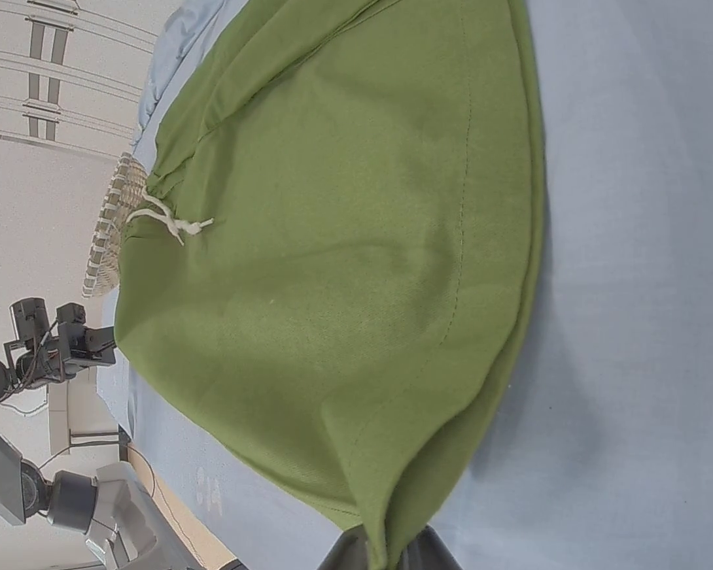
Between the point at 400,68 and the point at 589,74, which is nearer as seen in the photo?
the point at 589,74

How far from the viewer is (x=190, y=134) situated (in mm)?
333

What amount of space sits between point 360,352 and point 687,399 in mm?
100

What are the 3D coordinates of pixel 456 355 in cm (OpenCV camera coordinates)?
(2.8, 2.0, 9.2)

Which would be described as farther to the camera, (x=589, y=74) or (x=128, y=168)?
(x=128, y=168)

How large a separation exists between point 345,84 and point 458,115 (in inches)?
3.30

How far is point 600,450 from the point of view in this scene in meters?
0.067

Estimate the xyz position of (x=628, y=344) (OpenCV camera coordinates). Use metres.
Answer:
(0.069, 0.012, 0.069)

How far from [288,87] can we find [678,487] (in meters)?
0.288

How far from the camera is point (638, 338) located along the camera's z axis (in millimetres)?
68

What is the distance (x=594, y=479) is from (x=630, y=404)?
0.072ft

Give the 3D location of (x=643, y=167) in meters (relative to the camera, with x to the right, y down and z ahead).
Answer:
(0.077, -0.036, 0.075)

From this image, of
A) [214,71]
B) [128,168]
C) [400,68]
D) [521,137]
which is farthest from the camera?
[128,168]

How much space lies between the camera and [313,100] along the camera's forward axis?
19.8cm

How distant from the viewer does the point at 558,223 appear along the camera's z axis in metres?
0.089

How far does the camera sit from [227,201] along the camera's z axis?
0.848 feet

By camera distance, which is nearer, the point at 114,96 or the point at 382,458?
the point at 382,458

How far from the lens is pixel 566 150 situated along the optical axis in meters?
0.092

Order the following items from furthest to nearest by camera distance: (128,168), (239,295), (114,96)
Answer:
(114,96) → (128,168) → (239,295)

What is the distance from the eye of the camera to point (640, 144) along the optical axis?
0.076m

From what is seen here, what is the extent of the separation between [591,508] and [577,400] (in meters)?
0.030

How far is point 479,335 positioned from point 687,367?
56 mm

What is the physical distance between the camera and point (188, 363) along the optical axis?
0.194 metres
